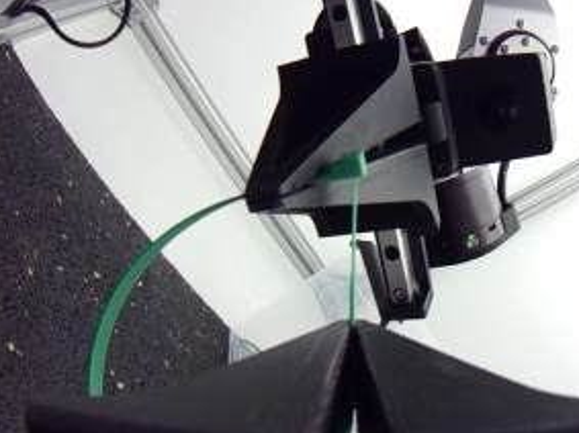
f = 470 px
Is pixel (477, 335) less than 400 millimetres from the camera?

no

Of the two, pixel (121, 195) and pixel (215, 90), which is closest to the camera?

pixel (121, 195)

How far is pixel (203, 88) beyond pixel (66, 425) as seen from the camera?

699 millimetres

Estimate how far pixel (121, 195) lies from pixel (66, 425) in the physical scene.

429 millimetres

